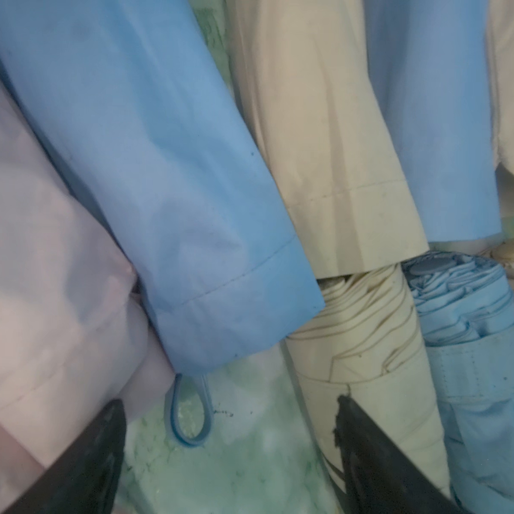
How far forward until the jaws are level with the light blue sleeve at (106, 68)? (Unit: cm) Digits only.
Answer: 3.7
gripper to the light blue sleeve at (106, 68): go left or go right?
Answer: left
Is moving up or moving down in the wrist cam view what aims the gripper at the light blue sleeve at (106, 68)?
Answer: up
